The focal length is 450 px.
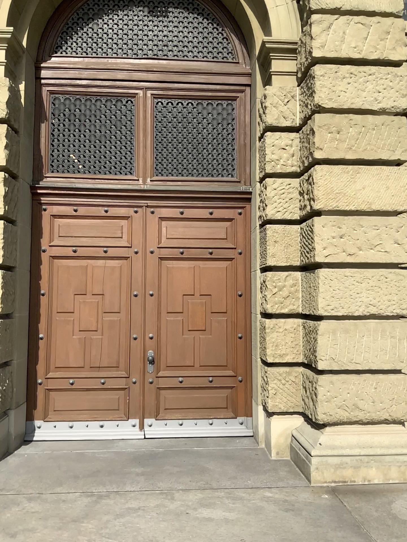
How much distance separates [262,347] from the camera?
491 cm

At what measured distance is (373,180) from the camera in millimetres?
4395

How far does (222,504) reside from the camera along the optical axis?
3588mm

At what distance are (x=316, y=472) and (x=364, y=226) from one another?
7.58 ft

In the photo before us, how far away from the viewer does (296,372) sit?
15.2 feet

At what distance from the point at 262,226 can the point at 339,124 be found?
4.22ft

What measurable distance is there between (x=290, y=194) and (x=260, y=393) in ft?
7.20

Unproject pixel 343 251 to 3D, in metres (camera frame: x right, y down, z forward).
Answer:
(1.36, -0.13, 4.37)

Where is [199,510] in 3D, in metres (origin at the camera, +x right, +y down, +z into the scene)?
(-0.03, 1.88, 3.46)

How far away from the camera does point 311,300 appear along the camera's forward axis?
178 inches

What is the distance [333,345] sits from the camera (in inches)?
170

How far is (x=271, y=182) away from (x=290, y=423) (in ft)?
8.34

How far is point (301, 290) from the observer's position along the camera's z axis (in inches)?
181

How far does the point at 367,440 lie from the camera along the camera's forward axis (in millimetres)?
4109

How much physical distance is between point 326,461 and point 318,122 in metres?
3.20

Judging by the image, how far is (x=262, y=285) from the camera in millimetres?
4895

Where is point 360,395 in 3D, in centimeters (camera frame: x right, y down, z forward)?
(148, 123, 425)
